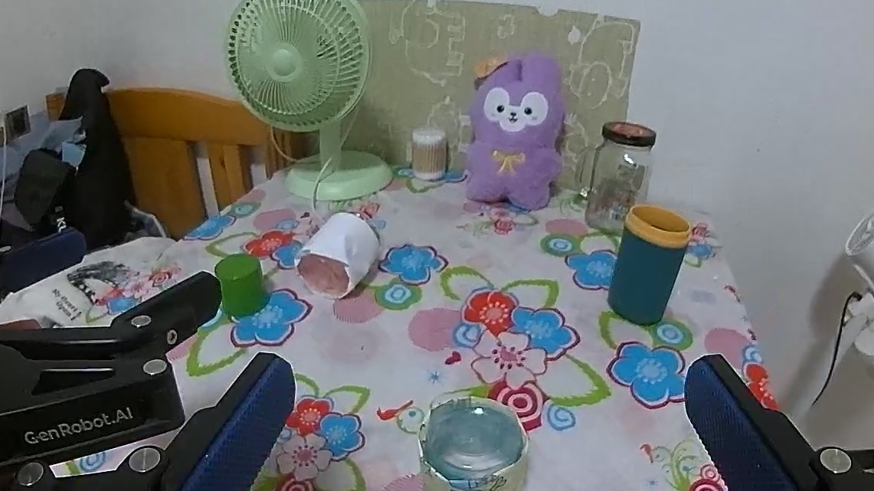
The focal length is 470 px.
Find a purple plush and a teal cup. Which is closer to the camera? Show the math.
Purple plush: at (519, 100), depth ~ 66.5 cm
Teal cup: at (655, 238), depth ~ 41.9 cm
Comparison: 41.9 < 66.5
Answer: teal cup
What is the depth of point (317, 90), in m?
0.57
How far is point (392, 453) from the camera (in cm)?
31.1
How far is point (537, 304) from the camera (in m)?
0.49
